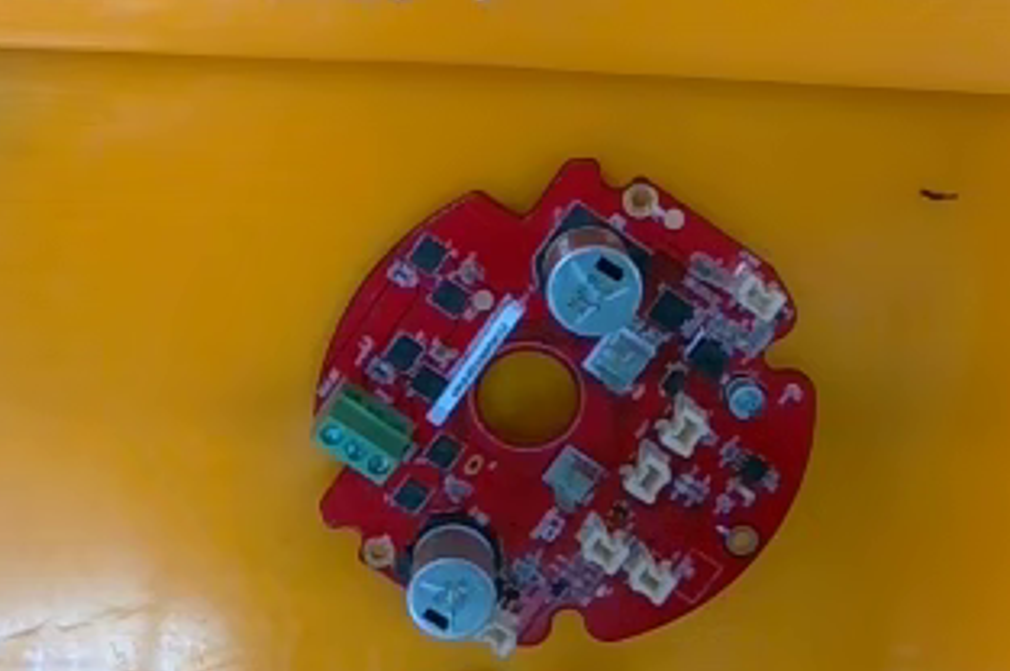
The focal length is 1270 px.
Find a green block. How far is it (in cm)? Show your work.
Position in the image: (366, 433)
Edge pixels: (326, 407), (401, 457)
Size in pixels = sqrt((401 - 326)^2 + (457 - 407)^2) = 90 px
Actual size: about 1.6 cm
Depth = focal length * actual size / size in pixels = 1270 * 1.6 / 90 = 22.6 cm
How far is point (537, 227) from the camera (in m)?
0.23
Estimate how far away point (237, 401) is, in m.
0.24
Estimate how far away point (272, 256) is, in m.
0.23
